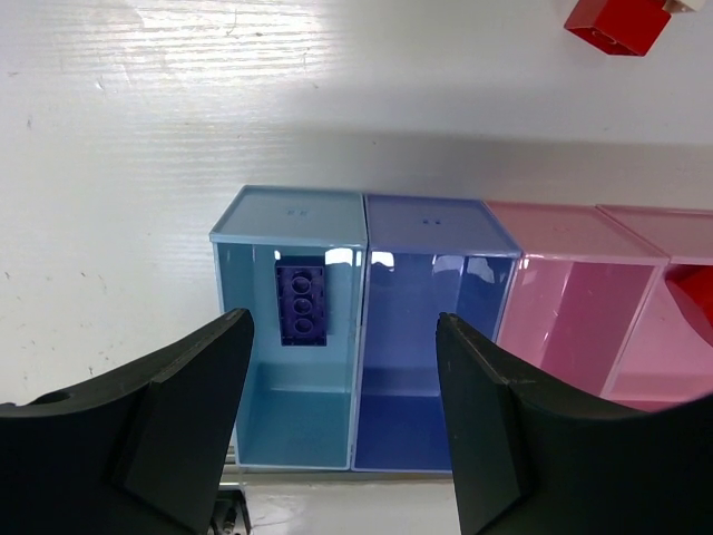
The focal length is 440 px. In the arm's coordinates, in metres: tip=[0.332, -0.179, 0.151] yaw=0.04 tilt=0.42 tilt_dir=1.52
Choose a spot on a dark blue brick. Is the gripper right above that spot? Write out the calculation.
Dark blue brick: pixel (302, 301)
Where the gripper would land: (338, 242)
Error right in the picture: about -0.025 m
Error up in the picture: about -0.068 m
Picture right, in the arm's axes = (cos(yaw), sin(yaw)) = (cos(0.04), sin(0.04)) = (0.999, 0.040)
Picture up, in the arm's axes = (-sin(yaw), cos(yaw)) = (-0.040, 0.999)
Move = error right * picture right + error up * picture up = -0.025 * (0.999, 0.040) + (-0.068) * (-0.040, 0.999) = (-0.022, -0.069) m
Goal = tip + move = (0.332, -0.179) + (-0.022, -0.069) = (0.310, -0.248) m
Distance to move = sqrt((-0.022)^2 + (-0.069)^2) = 0.072 m
Lined up (within 0.02 m)? 0.072 >= 0.02, so no
